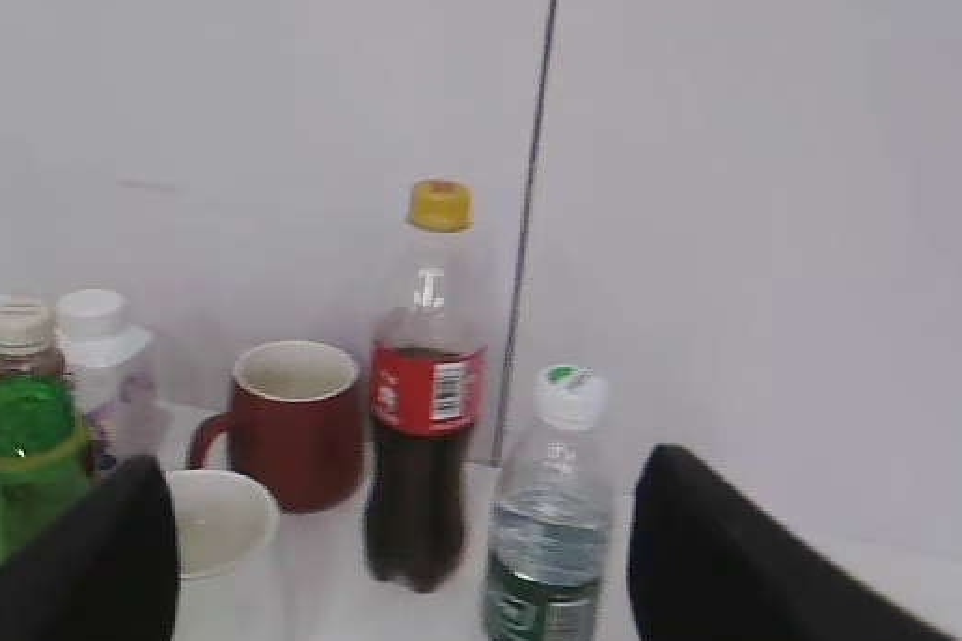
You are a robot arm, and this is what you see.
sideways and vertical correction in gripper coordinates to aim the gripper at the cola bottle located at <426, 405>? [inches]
0.5 inches to the right, 5.3 inches down.
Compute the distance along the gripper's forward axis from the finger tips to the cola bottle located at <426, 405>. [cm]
Roughly 27.4 centimeters.
